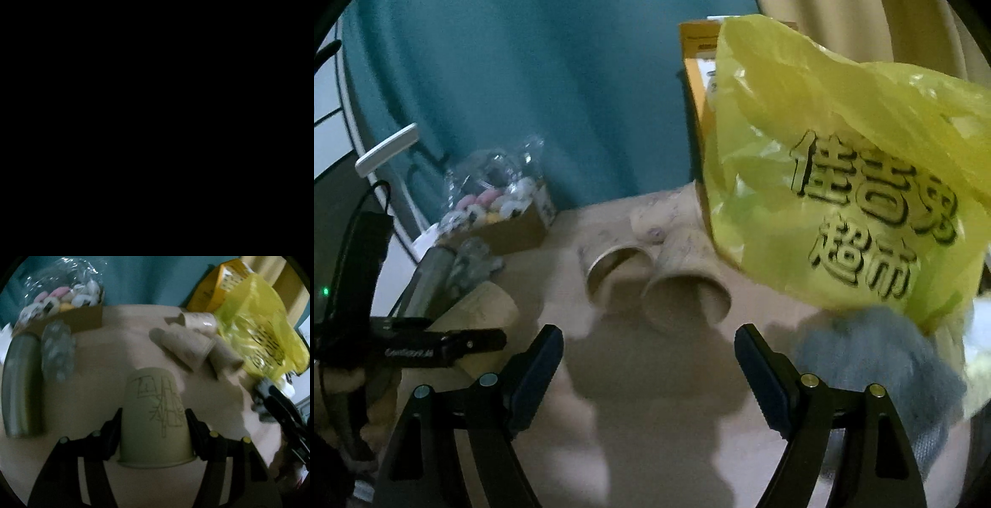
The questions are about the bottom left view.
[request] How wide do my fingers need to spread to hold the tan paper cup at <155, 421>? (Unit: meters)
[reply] 0.050 meters
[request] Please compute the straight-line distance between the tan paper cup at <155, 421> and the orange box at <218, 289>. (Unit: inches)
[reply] 13.6 inches
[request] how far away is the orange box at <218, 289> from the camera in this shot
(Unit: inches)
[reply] 8.2 inches
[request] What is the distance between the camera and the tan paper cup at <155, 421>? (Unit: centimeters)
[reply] 7.6 centimeters
